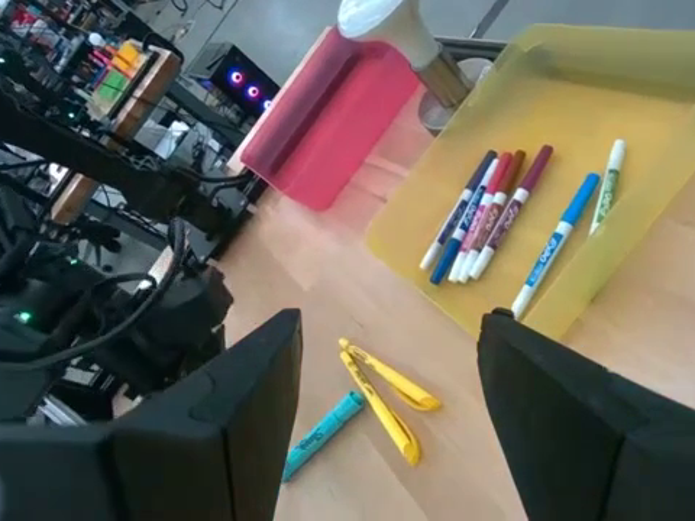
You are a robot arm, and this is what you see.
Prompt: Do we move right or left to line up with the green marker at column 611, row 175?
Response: Right.

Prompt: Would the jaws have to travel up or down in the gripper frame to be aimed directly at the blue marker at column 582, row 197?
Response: Down.

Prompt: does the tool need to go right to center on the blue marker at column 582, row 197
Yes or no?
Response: Yes.

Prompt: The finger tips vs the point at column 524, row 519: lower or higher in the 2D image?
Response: Higher.

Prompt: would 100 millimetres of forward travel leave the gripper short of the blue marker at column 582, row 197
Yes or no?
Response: Yes.

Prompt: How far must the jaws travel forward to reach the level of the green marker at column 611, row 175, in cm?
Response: 26.4 centimetres.

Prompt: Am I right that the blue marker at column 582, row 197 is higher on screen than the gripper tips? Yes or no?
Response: Yes.

